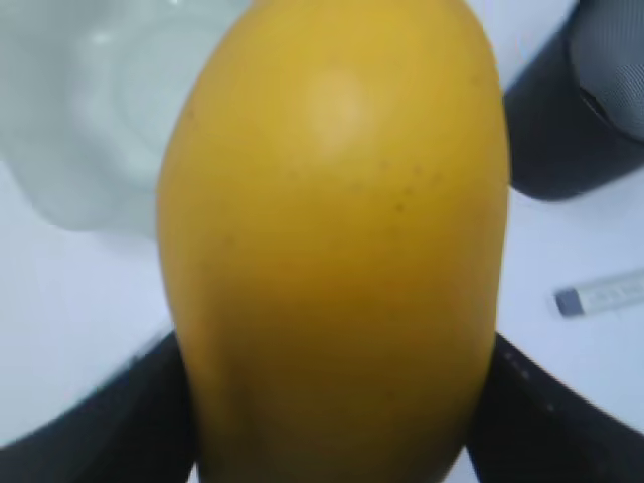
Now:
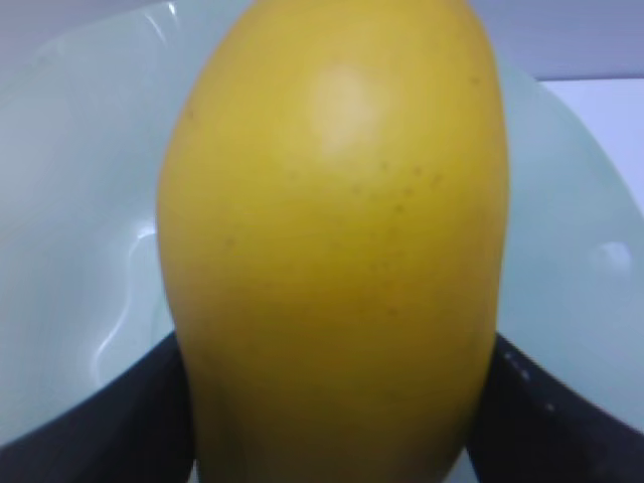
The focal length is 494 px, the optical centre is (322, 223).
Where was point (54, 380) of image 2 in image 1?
[51, 109]
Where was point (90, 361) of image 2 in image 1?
[68, 101]
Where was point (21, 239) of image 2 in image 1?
[13, 32]
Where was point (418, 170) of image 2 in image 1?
moved
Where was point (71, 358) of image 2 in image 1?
[57, 99]
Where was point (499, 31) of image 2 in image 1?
out of view
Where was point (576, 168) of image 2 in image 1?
out of view
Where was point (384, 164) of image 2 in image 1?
moved
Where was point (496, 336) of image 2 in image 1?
on the gripper
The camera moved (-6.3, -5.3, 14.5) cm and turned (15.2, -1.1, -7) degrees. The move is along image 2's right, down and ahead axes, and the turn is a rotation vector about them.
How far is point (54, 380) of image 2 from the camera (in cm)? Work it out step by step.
Same point in image 1: (51, 109)
Lens distortion: small
With the camera's turn undone = (51, 109) rotated by (-15.2, 1.1, 7) degrees = (79, 212)
Parallax in y = 212 - 380 = -168 px
Pixels from centre = 212 - 223 = -11 px
Depth = (focal length × move down - pixels from centre × move ahead) / parallax = (494 × (-5.3) - (-11) × 14.5) / (-168) = (-2618.2 - (-159.5)) / (-168) = -2458.7 / (-168) = 14.6 cm
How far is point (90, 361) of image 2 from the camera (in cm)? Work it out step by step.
Same point in image 1: (68, 101)
Lens distortion: small
With the camera's turn undone = (68, 101) rotated by (-15.2, 1.1, 7) degrees = (97, 207)
Parallax in y = 207 - 361 = -154 px
Pixels from centre = 207 - 223 = -16 px
Depth = (focal length × move down - pixels from centre × move ahead) / parallax = (494 × (-5.3) - (-16) × 14.5) / (-154) = (-2618.2 - (-232)) / (-154) = -2386.2 / (-154) = 15.5 cm
